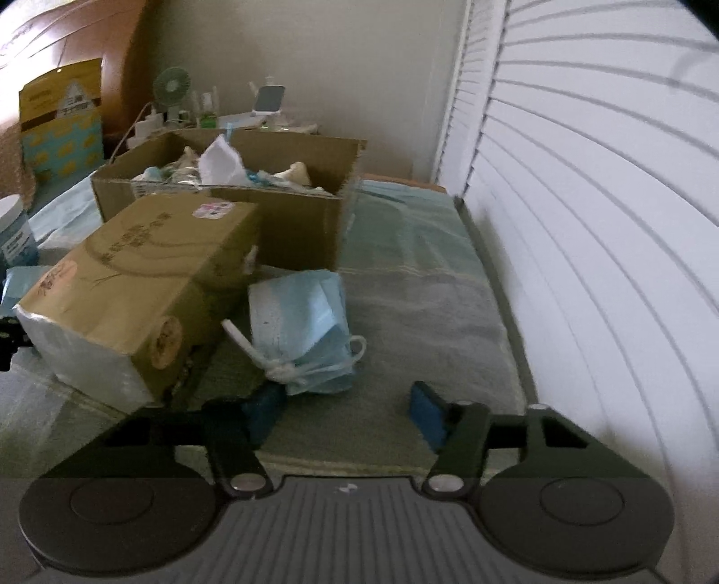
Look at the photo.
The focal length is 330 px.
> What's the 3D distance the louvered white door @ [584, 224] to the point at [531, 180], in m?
0.089 meters
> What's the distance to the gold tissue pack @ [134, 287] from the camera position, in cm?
12.6 centimeters
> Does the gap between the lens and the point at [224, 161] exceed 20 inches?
No
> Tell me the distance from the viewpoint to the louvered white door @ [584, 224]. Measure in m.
0.157 meters
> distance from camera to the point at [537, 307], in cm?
20.7 centimeters
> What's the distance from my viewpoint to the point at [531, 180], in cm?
22.7 centimeters
